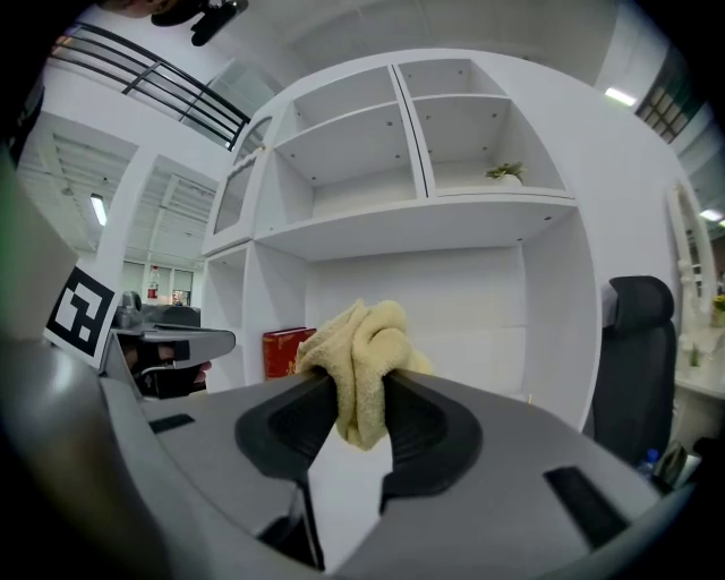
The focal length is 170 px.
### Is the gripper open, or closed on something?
Closed on something

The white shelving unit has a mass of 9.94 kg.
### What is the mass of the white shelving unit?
9.94 kg

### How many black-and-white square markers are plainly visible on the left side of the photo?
One

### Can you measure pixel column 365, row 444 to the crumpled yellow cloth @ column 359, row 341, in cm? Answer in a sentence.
As the crow flies, pixel column 365, row 444 to the crumpled yellow cloth @ column 359, row 341 is 7.2 cm.

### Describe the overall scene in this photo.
A gripper holds a crumpled pale yellow cloth in front of a large white shelving unit in a bright indoor space. The shelves are mostly empty apart from a small potted plant and a red book-like object. A black chair stands to the right, and a dark railing runs along an upper level at the left.

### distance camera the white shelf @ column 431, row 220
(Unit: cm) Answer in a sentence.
Along the camera's viewing axis, the white shelf @ column 431, row 220 is 29.9 cm out.

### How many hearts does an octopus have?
Three

